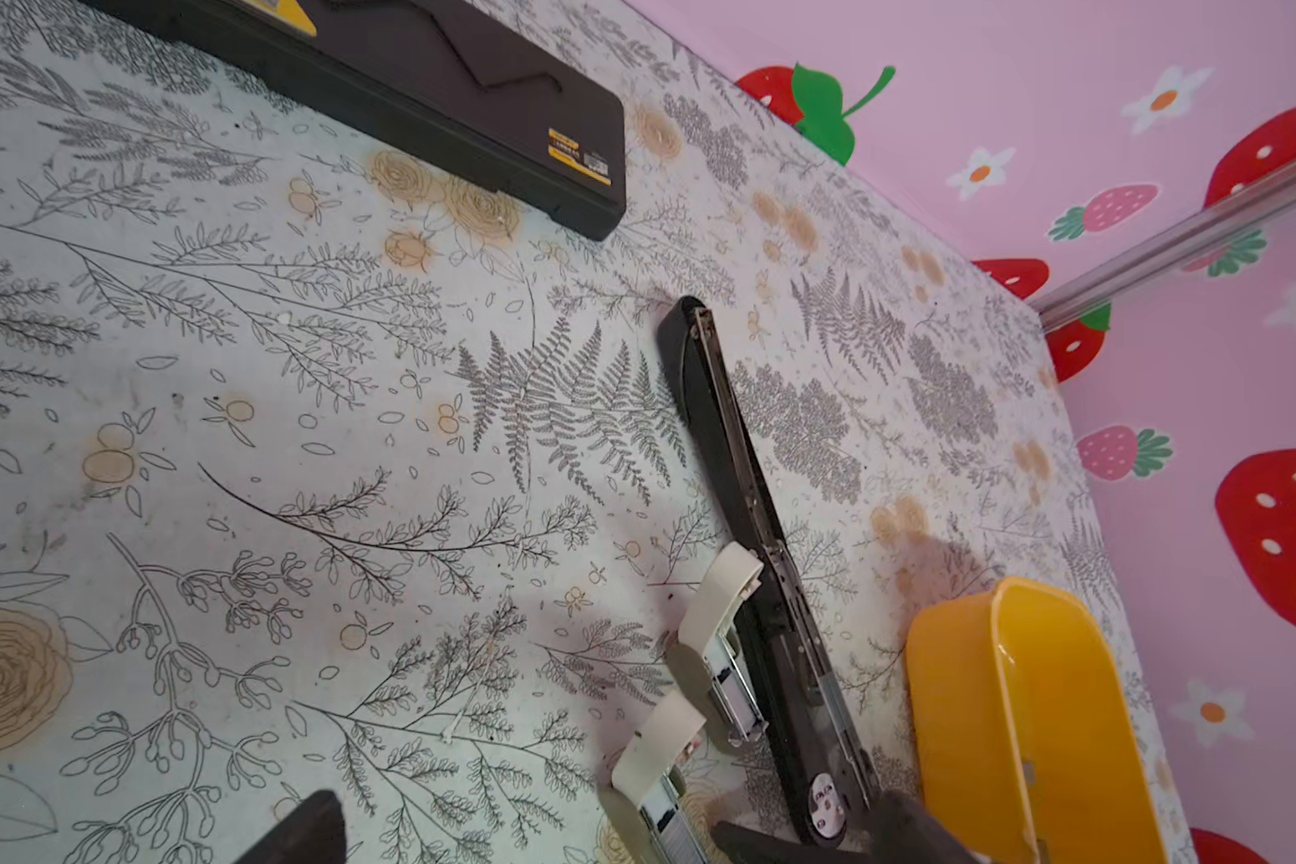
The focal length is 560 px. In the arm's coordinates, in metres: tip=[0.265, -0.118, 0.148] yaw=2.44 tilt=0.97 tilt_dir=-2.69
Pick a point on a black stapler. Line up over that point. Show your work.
Black stapler: pixel (744, 511)
Going straight down, the gripper lands at: (409, 784)
Offset right in the picture ~ 0.153 m
Offset up in the picture ~ 0.121 m
Picture right, in the arm's axes = (cos(yaw), sin(yaw)) = (cos(2.44), sin(2.44)) = (-0.764, 0.645)
Picture up, in the arm's axes = (-sin(yaw), cos(yaw)) = (-0.645, -0.764)
Move = offset right * picture right + offset up * picture up = 0.153 * (-0.764, 0.645) + 0.121 * (-0.645, -0.764) = (-0.195, 0.006) m
Target = tip + move = (0.265, -0.118) + (-0.195, 0.006) = (0.070, -0.112) m
Distance to move = sqrt((-0.195)**2 + 0.006**2) = 0.195 m
Lined up to begin with (within 0.02 m)? 0.195 >= 0.02, so no
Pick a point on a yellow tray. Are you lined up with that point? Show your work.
Yellow tray: pixel (997, 712)
Going straight down, the gripper lands at: (409, 784)
Offset right in the picture ~ 0.297 m
Offset up in the picture ~ 0.026 m
Picture right, in the arm's axes = (cos(yaw), sin(yaw)) = (cos(2.44), sin(2.44)) = (-0.764, 0.645)
Picture up, in the arm's axes = (-sin(yaw), cos(yaw)) = (-0.645, -0.764)
Move = offset right * picture right + offset up * picture up = 0.297 * (-0.764, 0.645) + 0.026 * (-0.645, -0.764) = (-0.244, 0.172) m
Target = tip + move = (0.265, -0.118) + (-0.244, 0.172) = (0.021, 0.054) m
Distance to move = sqrt((-0.244)**2 + 0.172**2) = 0.299 m
Lined up (within 0.02 m)? 0.299 >= 0.02, so no
